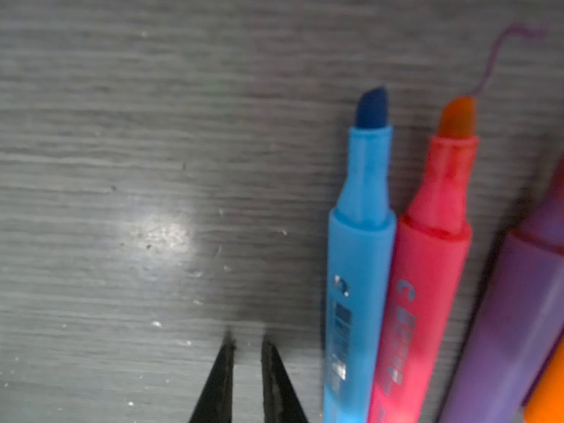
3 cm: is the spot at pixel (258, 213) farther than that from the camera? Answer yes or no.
yes
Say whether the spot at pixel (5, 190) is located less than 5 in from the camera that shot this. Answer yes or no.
yes
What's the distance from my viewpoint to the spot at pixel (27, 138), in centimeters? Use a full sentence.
The distance from the camera to the spot at pixel (27, 138) is 5.8 cm.
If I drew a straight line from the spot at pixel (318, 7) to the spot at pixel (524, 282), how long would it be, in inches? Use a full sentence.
From the spot at pixel (318, 7) to the spot at pixel (524, 282) it is 3.1 in.
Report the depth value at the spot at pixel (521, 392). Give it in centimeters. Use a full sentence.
In camera coordinates, the spot at pixel (521, 392) has a depth of 8.9 cm.
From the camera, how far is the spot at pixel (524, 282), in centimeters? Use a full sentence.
The estimated depth of the spot at pixel (524, 282) from the camera is 7.3 cm.
